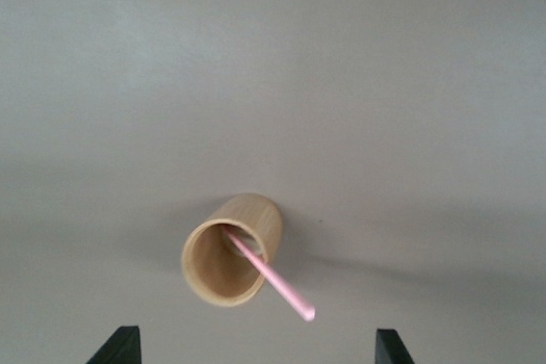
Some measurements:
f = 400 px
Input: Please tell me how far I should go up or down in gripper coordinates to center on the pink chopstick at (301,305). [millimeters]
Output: Down: 38 millimeters
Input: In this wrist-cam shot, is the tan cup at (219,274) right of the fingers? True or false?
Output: False
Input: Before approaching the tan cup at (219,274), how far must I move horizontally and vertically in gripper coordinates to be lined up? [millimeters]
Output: Left: 58 millimeters, then down: 54 millimeters
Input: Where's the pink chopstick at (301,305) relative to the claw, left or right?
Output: Right
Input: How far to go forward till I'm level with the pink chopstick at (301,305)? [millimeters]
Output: Roughly 126 millimeters
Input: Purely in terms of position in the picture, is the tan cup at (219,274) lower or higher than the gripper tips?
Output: Higher
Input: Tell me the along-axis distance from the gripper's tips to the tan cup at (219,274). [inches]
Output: Roughly 9.8 inches
